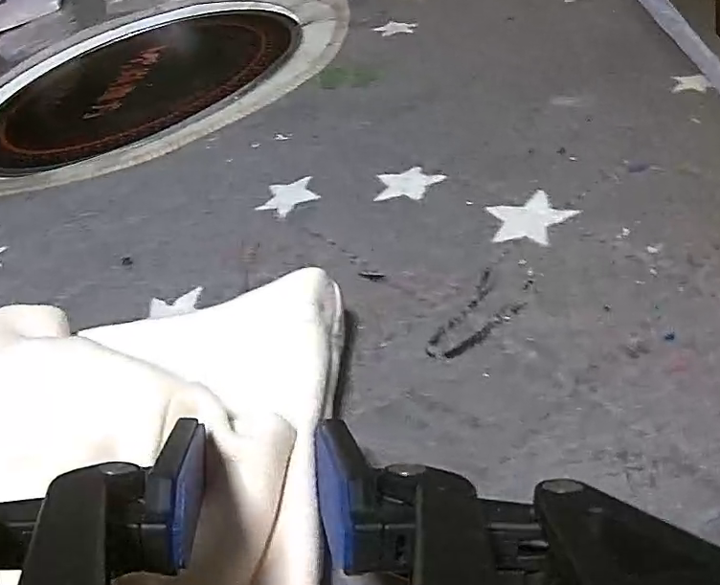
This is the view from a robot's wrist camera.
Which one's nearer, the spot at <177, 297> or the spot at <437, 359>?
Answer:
The spot at <437, 359>
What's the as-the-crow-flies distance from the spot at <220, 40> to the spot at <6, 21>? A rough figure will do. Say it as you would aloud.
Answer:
Thirty-seven centimetres
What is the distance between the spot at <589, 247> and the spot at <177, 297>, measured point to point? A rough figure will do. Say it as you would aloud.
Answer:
Fourteen centimetres
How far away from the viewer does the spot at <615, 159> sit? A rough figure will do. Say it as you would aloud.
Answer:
Twenty-five centimetres
